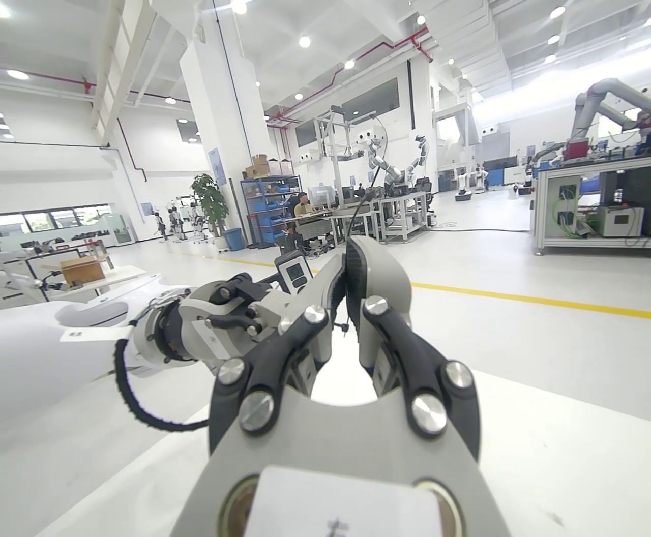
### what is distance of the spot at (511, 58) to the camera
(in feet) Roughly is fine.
I'd say 18 feet.

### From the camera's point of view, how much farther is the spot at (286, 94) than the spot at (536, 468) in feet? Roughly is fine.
It's 20 feet farther away.

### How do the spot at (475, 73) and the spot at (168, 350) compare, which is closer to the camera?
It looks like the spot at (168, 350) is nearer.

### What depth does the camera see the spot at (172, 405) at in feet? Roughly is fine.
Roughly 4 feet from the viewpoint.

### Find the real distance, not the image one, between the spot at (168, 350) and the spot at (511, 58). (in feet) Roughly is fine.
Roughly 27 feet in a straight line.

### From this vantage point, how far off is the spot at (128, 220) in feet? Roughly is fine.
22 feet.

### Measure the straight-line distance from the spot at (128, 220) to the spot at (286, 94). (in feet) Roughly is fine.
roughly 19 feet

